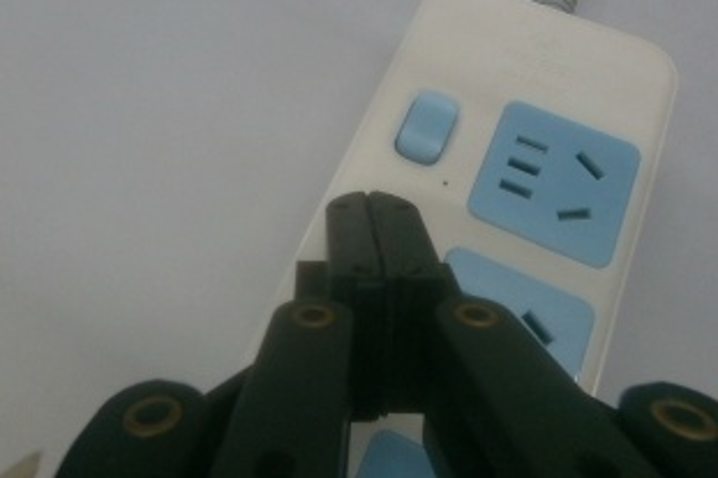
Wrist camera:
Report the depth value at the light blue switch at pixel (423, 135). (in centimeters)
It's roughly 12.7 centimeters from the lens.

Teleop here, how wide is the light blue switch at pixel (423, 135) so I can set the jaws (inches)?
Around 0.5 inches across.

